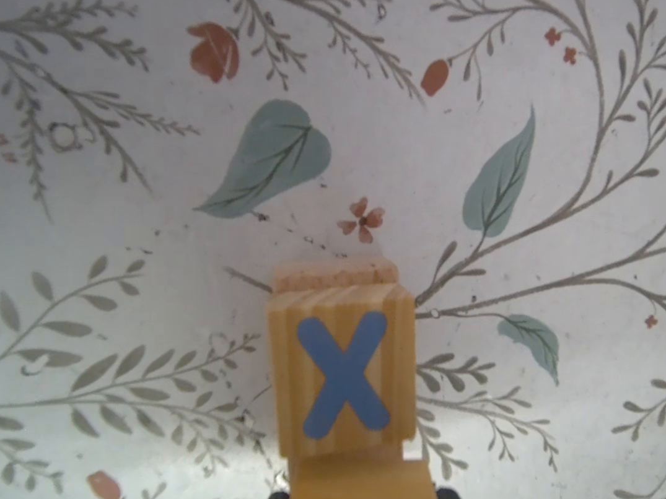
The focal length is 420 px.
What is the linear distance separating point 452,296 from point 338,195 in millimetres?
41

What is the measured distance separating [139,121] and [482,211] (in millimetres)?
86

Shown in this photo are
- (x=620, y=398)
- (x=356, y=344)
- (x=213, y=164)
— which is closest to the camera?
(x=356, y=344)

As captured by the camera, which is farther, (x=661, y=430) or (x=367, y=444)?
(x=661, y=430)

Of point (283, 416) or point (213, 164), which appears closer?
point (283, 416)

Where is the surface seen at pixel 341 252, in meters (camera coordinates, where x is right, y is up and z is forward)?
(0.002, -0.001, 0.109)

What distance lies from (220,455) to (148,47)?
9.5cm

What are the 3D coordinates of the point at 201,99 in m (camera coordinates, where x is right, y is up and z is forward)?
(-0.030, 0.032, 0.101)

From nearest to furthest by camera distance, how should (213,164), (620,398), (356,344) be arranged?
(356,344) → (213,164) → (620,398)

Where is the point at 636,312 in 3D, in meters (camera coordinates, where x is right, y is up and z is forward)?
(0.093, -0.018, 0.120)

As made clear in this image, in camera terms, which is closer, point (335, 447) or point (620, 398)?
point (335, 447)

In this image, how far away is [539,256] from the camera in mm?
114

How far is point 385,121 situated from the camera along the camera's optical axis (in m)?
0.106

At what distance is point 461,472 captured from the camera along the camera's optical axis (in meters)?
0.121

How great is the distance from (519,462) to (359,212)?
89 millimetres

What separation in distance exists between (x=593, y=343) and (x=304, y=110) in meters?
0.105

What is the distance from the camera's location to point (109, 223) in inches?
4.05

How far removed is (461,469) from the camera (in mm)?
121

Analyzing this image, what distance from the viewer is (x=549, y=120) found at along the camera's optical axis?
10.9cm

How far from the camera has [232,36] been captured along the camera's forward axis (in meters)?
0.100

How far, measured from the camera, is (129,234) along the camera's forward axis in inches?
4.08

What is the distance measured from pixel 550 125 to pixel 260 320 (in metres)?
0.091

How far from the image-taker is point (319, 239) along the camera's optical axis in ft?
0.355
